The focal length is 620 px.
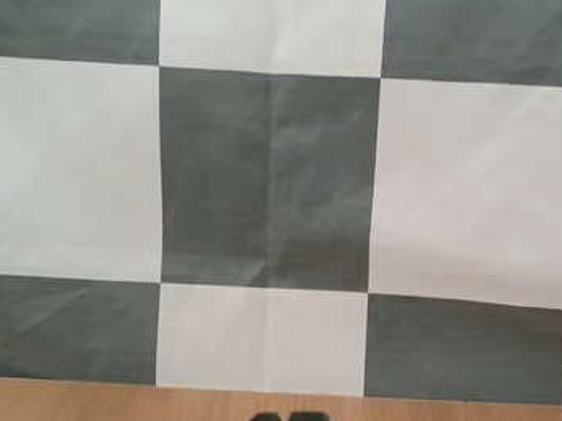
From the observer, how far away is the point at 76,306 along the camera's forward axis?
48.0 centimetres

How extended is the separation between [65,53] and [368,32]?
21.3cm

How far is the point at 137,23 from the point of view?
459mm

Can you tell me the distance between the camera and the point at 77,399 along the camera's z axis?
45.5cm

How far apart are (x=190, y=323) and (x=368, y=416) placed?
0.492 feet

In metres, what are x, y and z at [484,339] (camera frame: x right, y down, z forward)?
(0.152, 0.097, 0.446)

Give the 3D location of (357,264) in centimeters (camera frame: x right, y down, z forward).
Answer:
(5.7, 4.0, 45.6)

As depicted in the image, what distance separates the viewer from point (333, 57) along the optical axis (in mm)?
442

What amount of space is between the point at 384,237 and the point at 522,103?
0.133m

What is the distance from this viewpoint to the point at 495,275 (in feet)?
1.428

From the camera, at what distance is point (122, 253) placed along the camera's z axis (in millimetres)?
478

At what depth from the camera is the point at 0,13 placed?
47.2 centimetres

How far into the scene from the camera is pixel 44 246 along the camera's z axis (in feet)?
1.578

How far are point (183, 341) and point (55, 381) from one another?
3.92 inches

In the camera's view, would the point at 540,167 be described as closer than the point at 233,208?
Yes

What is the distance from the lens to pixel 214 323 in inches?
18.62

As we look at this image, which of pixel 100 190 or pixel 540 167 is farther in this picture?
pixel 100 190

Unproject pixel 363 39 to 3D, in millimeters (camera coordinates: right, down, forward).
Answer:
(58, -117, 436)

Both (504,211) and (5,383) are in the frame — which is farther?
(5,383)

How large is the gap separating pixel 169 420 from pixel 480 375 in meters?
0.230

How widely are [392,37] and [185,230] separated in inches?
7.96
